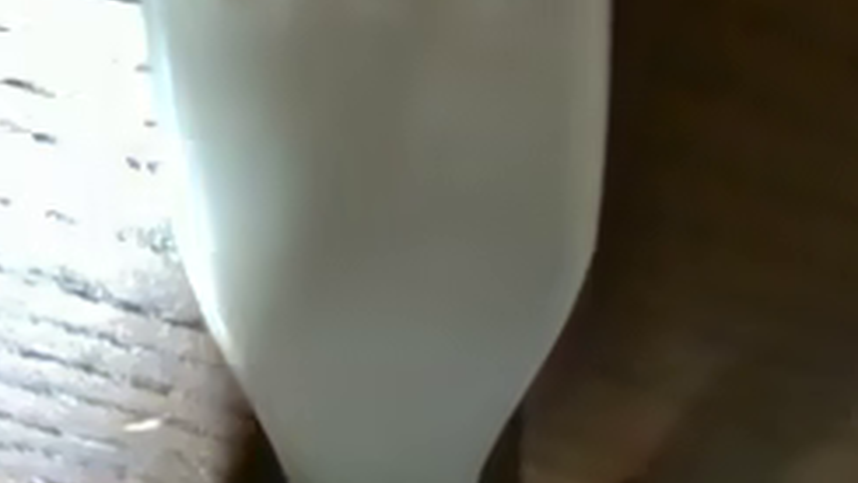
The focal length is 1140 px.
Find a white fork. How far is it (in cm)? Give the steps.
Location: (379, 106)
Edge pixels: (180, 216), (596, 190)
Span in the image = sqrt((596 - 180)^2 + (216 - 190)^2) = 417 px
Actual span ≈ 2.5 cm
Depth = focal length * actual span / span in the image = 1140 * 2.5 / 417 = 6.8 cm
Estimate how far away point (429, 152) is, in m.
0.06
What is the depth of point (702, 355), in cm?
8.2
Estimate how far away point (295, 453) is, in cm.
7.7
